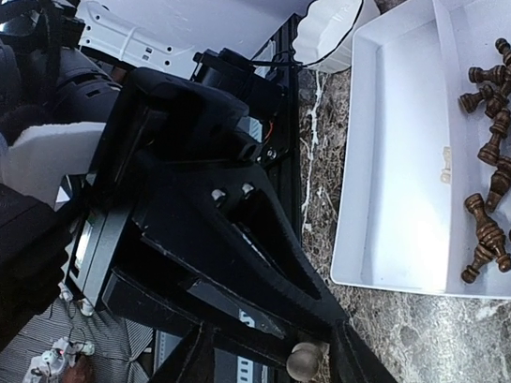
[INFO] the pawn at x=470, y=101 left/right of gripper: right
[INFO] in-plane offset from the tool axis to the white scalloped bowl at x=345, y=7: right 10.1 centimetres and up 12.9 centimetres
[INFO] distance, fingertips to the white tray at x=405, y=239: 18.6 centimetres
[INFO] fingertip advance needed to reach the white scalloped bowl: 39.6 centimetres
[INFO] TCP to the pawn at x=470, y=101 along tool axis: 15.4 centimetres
